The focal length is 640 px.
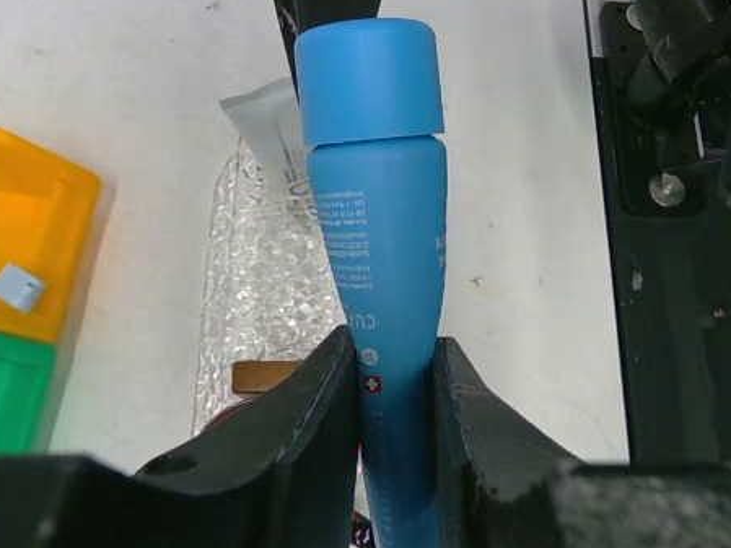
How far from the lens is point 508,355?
1.511 ft

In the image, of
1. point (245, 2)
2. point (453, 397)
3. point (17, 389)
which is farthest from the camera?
point (245, 2)

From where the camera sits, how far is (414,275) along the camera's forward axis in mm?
122

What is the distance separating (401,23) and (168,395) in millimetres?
383

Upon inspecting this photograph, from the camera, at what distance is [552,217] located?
0.492 metres

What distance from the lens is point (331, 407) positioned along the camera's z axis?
0.097 m

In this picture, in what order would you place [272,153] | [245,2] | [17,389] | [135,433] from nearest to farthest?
[272,153], [17,389], [135,433], [245,2]

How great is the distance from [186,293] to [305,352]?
0.313 ft

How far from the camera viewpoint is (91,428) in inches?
17.35

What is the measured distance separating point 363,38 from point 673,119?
1.506ft

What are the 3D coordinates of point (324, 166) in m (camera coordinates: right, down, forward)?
(-0.007, -0.020, 0.121)

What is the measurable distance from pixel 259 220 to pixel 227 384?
0.400 ft

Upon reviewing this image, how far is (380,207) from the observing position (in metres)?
0.118

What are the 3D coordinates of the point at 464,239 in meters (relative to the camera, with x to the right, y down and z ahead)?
(0.076, -0.026, 0.484)

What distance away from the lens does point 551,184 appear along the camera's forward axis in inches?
19.67

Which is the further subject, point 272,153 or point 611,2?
point 611,2

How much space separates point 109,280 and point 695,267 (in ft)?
1.445

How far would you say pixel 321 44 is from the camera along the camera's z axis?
0.116 metres

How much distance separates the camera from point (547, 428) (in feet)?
1.466

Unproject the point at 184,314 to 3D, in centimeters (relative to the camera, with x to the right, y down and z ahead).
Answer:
(-12.7, 2.9, 46.4)

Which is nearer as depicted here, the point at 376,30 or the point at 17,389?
the point at 376,30

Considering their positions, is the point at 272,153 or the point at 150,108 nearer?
the point at 272,153

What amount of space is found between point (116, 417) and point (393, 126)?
0.390 meters
